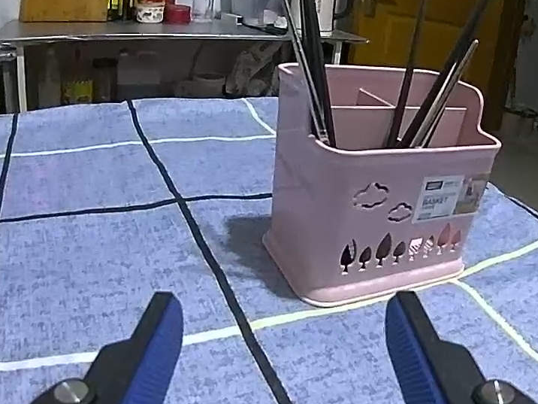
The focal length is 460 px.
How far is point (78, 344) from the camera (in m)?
0.239
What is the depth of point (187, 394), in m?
0.221
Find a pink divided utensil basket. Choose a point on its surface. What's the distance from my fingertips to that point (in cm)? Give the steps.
Where the fingertips would meet: at (280, 302), depth ≈ 13.1 cm
Pink divided utensil basket: at (364, 220), depth ≈ 28.5 cm
Ahead = object depth - fingertip depth = 28.5 - 13.1 = 15.4 cm
Right of the fingertips ≈ 5.2 cm
Down from the fingertips ≈ -1.1 cm
Distance = √(ahead² + right² + down²) = √(15.4² + 5.2² + (-1.1)²) = 16.3 cm
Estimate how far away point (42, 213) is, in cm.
35.6
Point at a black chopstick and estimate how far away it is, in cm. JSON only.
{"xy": [460, 47], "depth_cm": 26.8}
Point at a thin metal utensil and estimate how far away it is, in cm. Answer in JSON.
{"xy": [406, 80], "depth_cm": 31.0}
